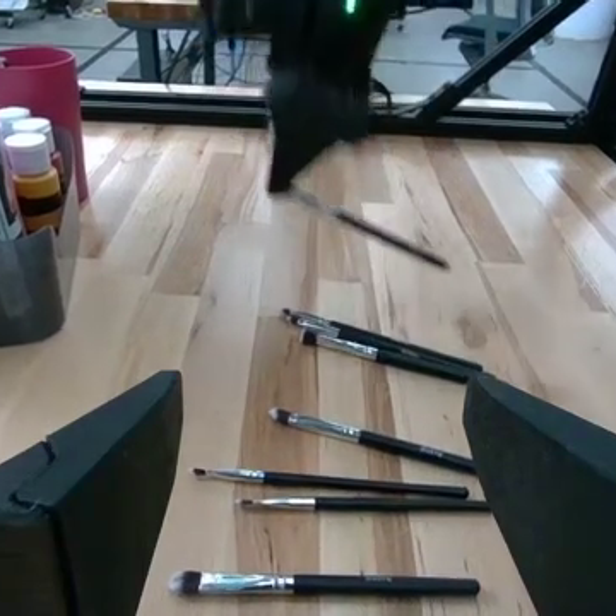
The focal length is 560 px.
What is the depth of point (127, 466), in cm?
7.7
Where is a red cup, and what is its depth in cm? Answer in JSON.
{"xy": [29, 74], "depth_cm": 44.4}
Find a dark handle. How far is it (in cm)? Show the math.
Position in the image: (312, 584)
Endpoints: (295, 584), (479, 587)
Apparent size = √((479 - 295)² + (587 - 584)²) = 184 px
Actual size ≈ 8.2 cm
Depth = focal length × actual size / apparent size = 560 × 8.2 / 184 = 25.0 cm
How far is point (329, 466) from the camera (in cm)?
30.0
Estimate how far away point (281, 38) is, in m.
0.287
